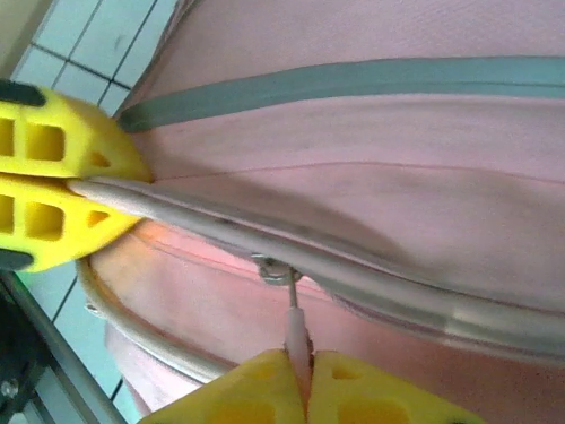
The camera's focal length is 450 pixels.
depth at point (130, 192) (millimeters) ... 131
point (130, 192) to point (50, 240) dist (millimeters) ... 30
foreground pick, point (0, 32) vs point (70, 49) ... point (70, 49)
point (434, 270) depth from viewpoint (millimeters) ... 103
point (268, 353) camera range (millimeters) ... 88
point (364, 234) camera distance (millimeters) ... 113
point (50, 240) distance from lens (millimeters) ... 135
